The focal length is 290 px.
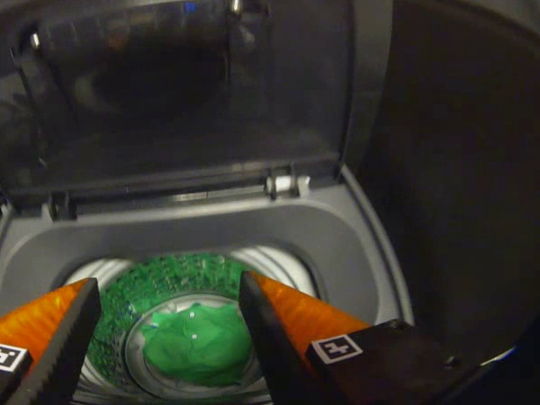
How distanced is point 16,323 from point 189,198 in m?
0.15

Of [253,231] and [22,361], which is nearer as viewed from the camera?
[22,361]

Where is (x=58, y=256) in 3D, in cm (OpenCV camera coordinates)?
(-17.3, 6.1, 20.0)

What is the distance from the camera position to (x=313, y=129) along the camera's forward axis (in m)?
0.22

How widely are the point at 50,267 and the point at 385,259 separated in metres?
0.28

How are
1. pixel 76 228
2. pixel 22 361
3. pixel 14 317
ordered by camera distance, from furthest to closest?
pixel 76 228 > pixel 14 317 > pixel 22 361

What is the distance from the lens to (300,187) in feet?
0.74

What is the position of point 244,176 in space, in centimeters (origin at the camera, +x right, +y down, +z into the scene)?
(-1.9, -2.2, 22.5)

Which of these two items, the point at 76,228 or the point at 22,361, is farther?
the point at 76,228

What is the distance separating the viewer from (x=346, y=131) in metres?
0.23

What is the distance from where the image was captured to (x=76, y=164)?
185 millimetres

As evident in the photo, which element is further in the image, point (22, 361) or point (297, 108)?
point (297, 108)

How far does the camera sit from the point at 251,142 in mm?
213

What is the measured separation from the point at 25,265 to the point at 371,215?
0.929 ft

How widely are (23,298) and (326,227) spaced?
26.0 centimetres

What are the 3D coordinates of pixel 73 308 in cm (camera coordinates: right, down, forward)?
(-8.0, 5.8, 10.1)

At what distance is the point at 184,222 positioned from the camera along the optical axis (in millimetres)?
212

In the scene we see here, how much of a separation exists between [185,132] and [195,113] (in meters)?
0.02

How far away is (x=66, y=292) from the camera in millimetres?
113

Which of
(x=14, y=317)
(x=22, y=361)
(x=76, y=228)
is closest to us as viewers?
(x=22, y=361)

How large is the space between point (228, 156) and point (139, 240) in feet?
0.34

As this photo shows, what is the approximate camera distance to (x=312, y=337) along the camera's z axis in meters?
0.10

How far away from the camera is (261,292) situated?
0.461ft
